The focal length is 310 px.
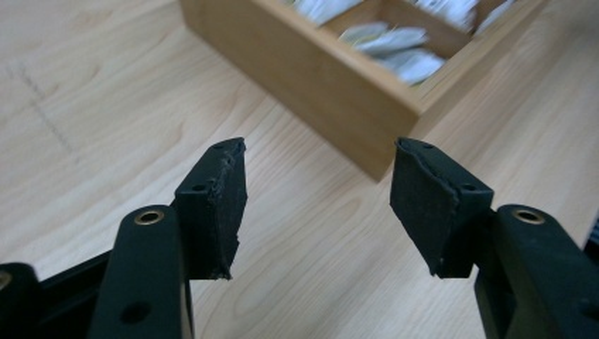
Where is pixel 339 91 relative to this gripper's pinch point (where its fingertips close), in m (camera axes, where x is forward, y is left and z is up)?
(0.073, -0.014, 0.049)

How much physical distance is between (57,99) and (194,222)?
0.759 ft

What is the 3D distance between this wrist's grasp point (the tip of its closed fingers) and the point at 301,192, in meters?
0.095

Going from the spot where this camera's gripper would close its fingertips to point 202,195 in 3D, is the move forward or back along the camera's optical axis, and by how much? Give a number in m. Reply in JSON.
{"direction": "back", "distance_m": 0.039}

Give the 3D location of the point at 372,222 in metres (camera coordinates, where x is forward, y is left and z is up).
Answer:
(0.200, -0.047, -0.034)

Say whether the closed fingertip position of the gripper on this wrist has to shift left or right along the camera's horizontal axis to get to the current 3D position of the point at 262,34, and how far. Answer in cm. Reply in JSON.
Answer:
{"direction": "left", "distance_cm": 3.5}

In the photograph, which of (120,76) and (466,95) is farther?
(466,95)

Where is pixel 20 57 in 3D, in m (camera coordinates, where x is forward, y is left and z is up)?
(0.251, 0.230, 0.093)

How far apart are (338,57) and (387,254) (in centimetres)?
12.2

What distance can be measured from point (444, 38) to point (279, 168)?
0.139 metres

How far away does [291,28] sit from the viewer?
0.184m

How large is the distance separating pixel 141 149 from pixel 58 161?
0.174 feet

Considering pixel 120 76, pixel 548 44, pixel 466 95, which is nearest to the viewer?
pixel 120 76

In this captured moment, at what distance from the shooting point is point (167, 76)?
0.821 ft

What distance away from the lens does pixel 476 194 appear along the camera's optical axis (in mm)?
64

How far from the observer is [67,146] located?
0.210 metres

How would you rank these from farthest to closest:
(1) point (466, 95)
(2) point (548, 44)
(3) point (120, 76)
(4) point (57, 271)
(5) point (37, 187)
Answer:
(2) point (548, 44) > (1) point (466, 95) > (3) point (120, 76) > (5) point (37, 187) > (4) point (57, 271)

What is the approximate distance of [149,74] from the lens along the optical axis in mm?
251

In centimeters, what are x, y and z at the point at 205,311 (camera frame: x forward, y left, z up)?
(16.6, 5.1, -7.7)

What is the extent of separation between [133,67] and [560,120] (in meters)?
0.366

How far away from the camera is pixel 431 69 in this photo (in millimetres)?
192

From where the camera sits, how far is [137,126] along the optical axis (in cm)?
22.3

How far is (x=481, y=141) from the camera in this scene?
0.796ft

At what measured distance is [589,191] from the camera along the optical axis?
0.227m

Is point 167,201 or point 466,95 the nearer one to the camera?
point 167,201

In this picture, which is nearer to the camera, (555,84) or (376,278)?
(376,278)

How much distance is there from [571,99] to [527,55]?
61mm
